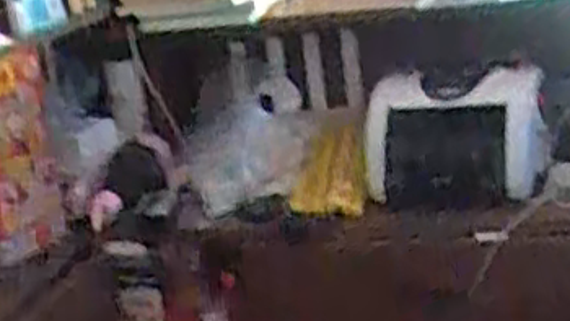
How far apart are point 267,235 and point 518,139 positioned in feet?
1.401

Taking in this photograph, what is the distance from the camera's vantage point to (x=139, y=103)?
1798mm

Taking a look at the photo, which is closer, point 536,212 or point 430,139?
point 536,212

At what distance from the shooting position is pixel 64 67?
1.743 m

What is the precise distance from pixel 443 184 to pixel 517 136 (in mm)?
139

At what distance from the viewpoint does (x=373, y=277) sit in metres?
1.640

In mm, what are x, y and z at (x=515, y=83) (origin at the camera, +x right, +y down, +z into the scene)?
(371, -123, 1636)

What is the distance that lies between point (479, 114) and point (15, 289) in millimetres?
764

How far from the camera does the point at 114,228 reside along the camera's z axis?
1.605 metres

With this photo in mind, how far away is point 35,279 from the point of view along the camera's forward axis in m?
1.627

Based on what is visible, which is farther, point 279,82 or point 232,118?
point 279,82

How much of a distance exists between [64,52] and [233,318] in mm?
555

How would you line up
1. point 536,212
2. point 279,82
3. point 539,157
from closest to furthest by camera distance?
point 536,212 < point 539,157 < point 279,82

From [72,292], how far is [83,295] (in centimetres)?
2.2

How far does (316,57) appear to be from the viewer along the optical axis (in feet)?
6.327

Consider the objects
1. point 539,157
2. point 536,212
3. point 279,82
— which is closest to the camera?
point 536,212

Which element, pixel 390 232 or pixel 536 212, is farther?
pixel 390 232

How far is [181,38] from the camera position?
187.2cm

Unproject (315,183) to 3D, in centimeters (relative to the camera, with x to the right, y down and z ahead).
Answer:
(5.3, 4.0, 181.1)

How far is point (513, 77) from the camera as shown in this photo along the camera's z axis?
164.4 centimetres

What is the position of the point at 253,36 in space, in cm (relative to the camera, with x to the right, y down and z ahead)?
(-5.8, -22.5, 186.6)

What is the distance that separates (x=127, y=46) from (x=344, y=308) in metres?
0.610

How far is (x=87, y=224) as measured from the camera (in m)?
1.561
